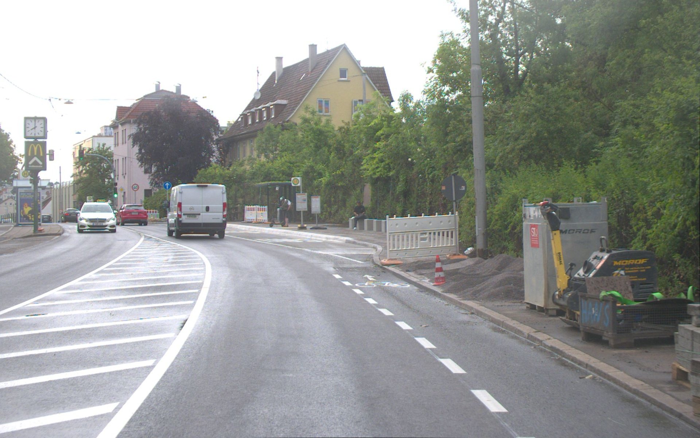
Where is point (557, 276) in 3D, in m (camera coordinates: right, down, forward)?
(2.57, 0.75, 15.35)

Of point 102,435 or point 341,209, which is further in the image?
point 341,209

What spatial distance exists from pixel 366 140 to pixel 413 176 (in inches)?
480

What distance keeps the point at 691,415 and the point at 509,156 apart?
21597 mm

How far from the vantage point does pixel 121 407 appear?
892cm

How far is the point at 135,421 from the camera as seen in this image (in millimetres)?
8574

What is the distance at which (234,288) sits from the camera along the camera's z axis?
70.5ft

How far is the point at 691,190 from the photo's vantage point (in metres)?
15.1

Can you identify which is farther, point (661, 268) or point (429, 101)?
point (429, 101)

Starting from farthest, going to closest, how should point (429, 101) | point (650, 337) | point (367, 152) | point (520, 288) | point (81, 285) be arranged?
point (367, 152) → point (429, 101) → point (81, 285) → point (520, 288) → point (650, 337)

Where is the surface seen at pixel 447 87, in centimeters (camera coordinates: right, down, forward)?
(353, -447, 4426)

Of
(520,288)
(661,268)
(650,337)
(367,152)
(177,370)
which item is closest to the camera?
(177,370)

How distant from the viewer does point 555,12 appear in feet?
131

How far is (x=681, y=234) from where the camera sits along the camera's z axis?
50.8ft

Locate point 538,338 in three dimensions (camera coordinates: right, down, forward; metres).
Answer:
(2.11, 1.36, 13.79)

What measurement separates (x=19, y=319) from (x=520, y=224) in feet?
41.8

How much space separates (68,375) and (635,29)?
59.5ft

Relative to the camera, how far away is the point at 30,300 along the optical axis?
758 inches

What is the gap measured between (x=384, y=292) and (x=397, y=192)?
3967 cm

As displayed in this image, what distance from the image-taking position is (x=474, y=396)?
9801mm

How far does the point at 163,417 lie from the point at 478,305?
967 cm

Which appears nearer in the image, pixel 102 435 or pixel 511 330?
pixel 102 435

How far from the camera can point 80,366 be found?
1140 centimetres
